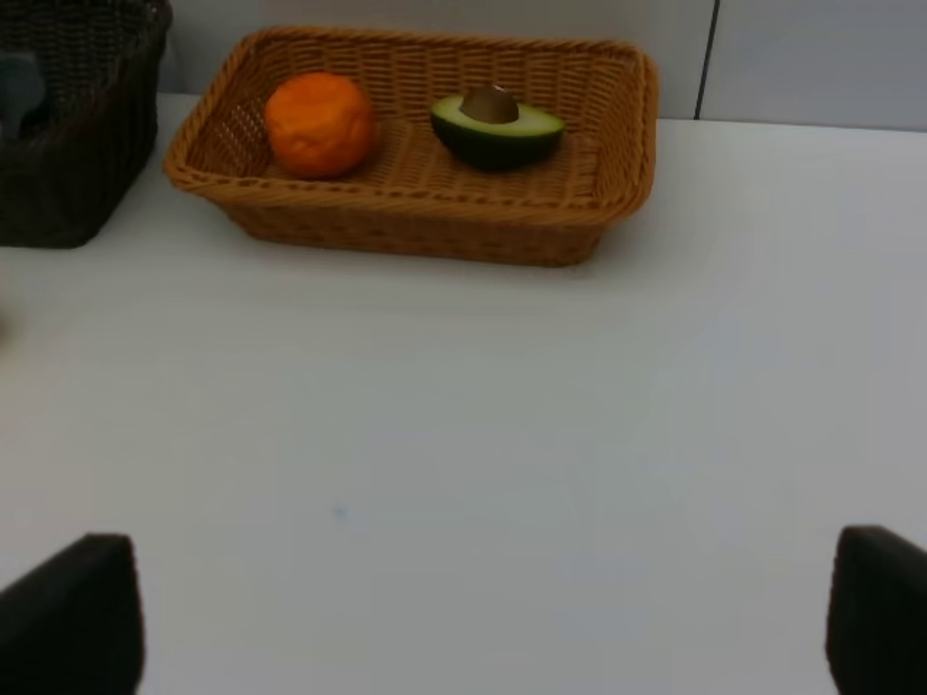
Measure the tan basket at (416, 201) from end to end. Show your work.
Real span ≈ 29.6 cm
Endpoints: (177, 134), (656, 157)
Span in the image = √((656 - 177)² + (157 - 134)²) = 480 px
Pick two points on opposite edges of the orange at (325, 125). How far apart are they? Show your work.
Real span ≈ 7.1 cm
Endpoints: (265, 125), (374, 125)
Span in the image = 374 - 265 = 109 px
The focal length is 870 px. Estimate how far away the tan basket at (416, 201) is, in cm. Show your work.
Depth = focal length · real span / span in the image = 870 · 29.6 / 480 = 53.6 cm
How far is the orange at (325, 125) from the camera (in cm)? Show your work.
Depth = focal length · real span / span in the image = 870 · 7.1 / 109 = 56.7 cm
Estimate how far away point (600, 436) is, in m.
0.461
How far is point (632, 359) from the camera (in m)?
0.498
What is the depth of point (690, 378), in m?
0.487
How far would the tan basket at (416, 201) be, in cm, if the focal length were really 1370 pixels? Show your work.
Depth = focal length · real span / span in the image = 1370 · 29.6 / 480 = 84.5 cm
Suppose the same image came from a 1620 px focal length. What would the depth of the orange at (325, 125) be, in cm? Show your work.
Depth = focal length · real span / span in the image = 1620 · 7.1 / 109 = 105.5 cm
